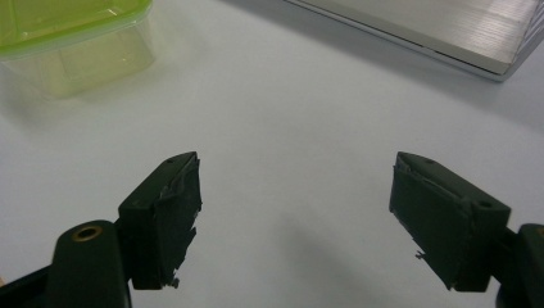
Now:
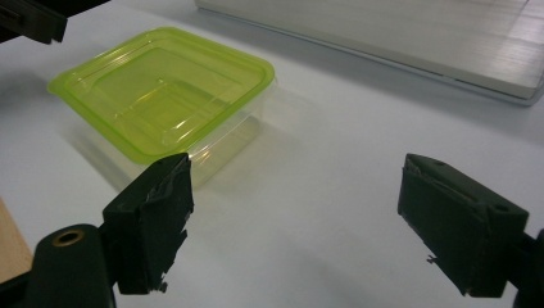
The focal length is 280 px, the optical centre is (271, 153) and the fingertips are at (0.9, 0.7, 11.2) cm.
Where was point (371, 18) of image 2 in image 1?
out of view
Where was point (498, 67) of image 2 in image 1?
[477, 41]
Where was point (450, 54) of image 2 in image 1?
[432, 25]
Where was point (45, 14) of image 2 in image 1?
out of view
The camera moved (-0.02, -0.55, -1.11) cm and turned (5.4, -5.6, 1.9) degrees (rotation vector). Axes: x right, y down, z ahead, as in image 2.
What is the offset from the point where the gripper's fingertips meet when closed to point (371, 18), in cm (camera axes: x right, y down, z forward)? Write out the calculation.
Same point in image 1: out of view, so can't triangulate
Depth by eye ~ 29.5 cm
Right of the camera ~ 10.6 cm
Down from the camera ~ -14.4 cm
Offset = (right, down, depth) - fingertips = (10.6, -14.4, 29.5) - (0.9, 0.7, 11.2) = (9.7, -15.1, 18.3) cm
Between the fingers? no
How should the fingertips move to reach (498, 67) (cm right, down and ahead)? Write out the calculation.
Same point in image 1: (477, 41)
Lens distortion: small
Corrected for the turn = (477, 41) rotated by (-5.4, 5.6, -1.9) degrees = (510, 56)
Shift in x = 510 - 498 = 12 px
Pixels from centre = 510 - 271 = 239 px
Depth = (focal length * move right - pixels from centre * move ahead) / shift = (280 * (-0.02) - 239 * (-1.11)) / 12 = (-5.6 - (-265.29)) / 12 = 259.69 / 12 = 21.6 cm
Right of the camera ~ 17.7 cm
Down from the camera ~ -6.7 cm
Offset = (right, down, depth) - fingertips = (17.7, -6.7, 21.6) - (0.9, 0.7, 11.2) = (16.8, -7.4, 10.4) cm
Between the fingers? no
